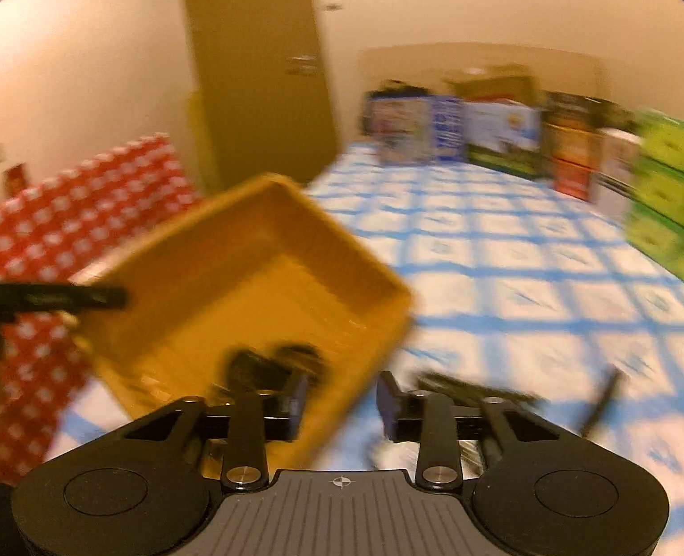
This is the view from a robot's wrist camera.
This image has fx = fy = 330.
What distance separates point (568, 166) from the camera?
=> 0.640 m
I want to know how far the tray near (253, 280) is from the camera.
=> 0.344 m
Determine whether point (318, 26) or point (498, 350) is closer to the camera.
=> point (498, 350)
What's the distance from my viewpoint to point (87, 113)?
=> 1.188 m
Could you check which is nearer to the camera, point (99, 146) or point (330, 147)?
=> point (99, 146)
